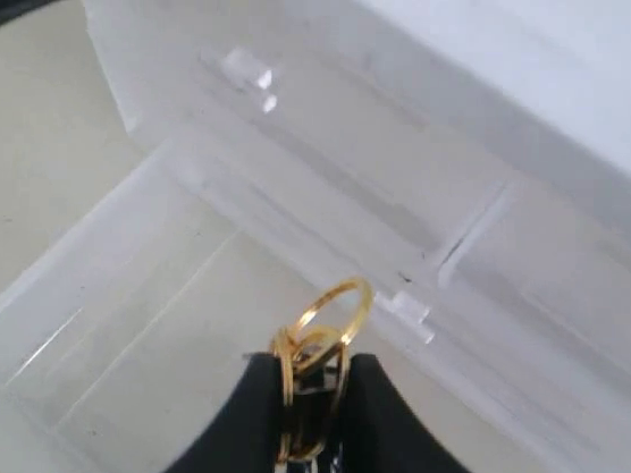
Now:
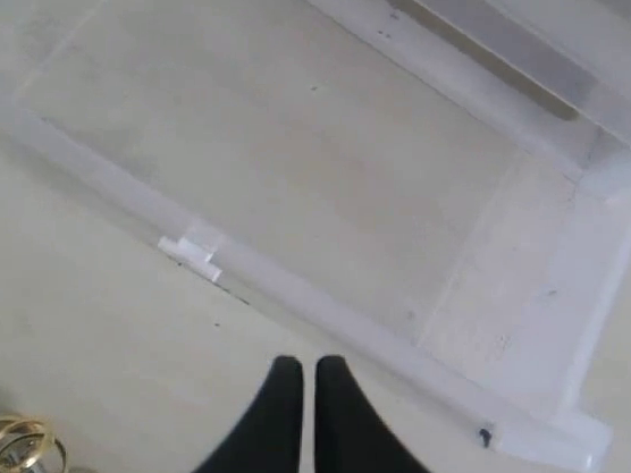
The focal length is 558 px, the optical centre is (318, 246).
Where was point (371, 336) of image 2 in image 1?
out of view
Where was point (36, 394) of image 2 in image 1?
out of view
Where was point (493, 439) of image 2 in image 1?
out of view
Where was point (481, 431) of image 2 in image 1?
out of view
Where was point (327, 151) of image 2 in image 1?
hidden
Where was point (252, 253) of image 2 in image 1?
out of view
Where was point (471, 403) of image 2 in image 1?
out of view
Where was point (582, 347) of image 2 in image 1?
out of view
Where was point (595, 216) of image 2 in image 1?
out of view
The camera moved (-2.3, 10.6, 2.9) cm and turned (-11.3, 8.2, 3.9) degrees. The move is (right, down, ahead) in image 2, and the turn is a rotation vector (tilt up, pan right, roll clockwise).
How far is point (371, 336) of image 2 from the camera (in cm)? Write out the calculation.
In image 1: out of view, so can't triangulate
Depth ≈ 28.2 cm
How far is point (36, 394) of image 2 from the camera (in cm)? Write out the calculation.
In image 1: out of view, so can't triangulate
Depth ≈ 24.8 cm
